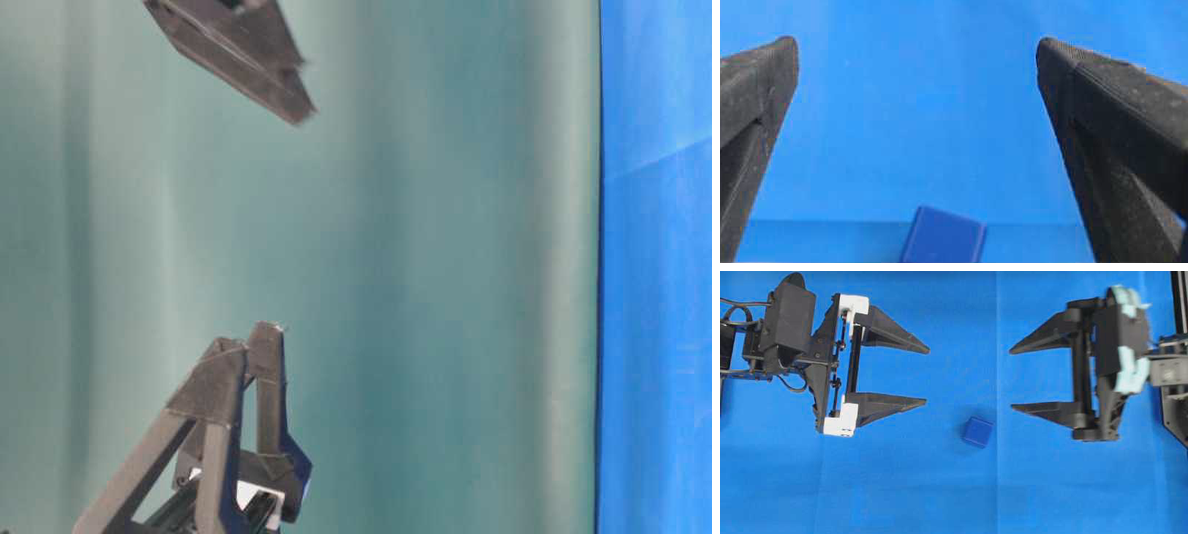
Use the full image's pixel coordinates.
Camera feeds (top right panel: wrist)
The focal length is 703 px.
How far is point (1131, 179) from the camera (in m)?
0.13
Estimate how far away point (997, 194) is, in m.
0.44
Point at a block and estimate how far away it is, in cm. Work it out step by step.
Location: (944, 239)
Edges: (909, 234), (980, 254)
Apparent size = √((980 − 909)² + (254 − 234)²) = 74 px
Physical size ≈ 4.0 cm
Distance from the camera = focal length × physical size / apparent size = 703 × 4.0 / 74 = 38.0 cm
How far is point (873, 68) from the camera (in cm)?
50.6
